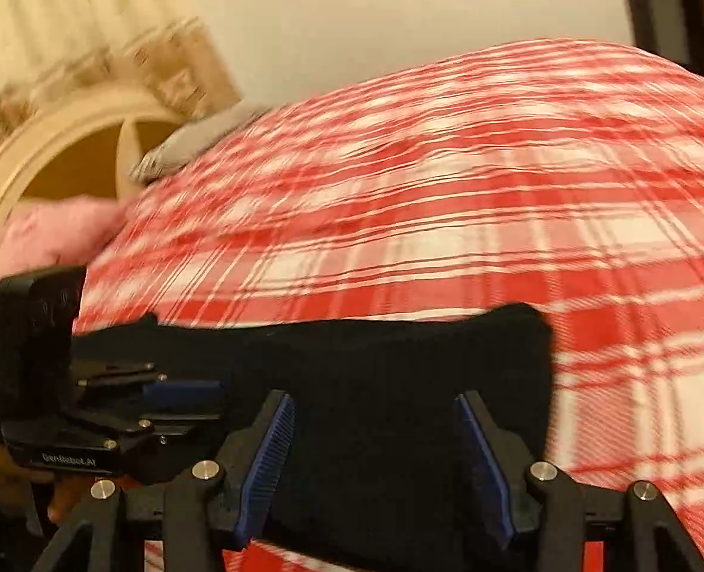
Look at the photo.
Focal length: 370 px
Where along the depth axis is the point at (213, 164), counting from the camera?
roughly 96.3 centimetres

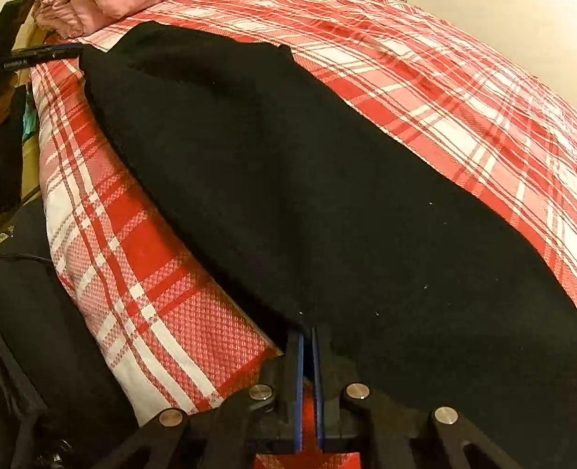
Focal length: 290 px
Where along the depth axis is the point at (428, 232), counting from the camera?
roughly 14.7 centimetres

